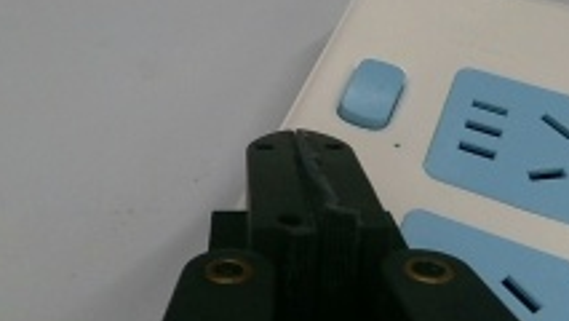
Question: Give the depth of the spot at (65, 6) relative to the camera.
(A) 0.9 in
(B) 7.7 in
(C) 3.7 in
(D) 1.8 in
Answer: B

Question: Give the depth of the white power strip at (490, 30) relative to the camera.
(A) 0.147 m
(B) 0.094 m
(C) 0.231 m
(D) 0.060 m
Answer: A

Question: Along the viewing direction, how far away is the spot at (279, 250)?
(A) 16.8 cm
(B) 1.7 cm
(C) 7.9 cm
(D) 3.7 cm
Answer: C

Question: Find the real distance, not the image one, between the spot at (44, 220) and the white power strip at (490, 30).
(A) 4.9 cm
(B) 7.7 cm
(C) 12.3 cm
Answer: C

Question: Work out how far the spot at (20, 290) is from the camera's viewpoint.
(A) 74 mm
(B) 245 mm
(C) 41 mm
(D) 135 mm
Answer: D

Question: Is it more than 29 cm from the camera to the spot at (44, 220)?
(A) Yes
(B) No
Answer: B

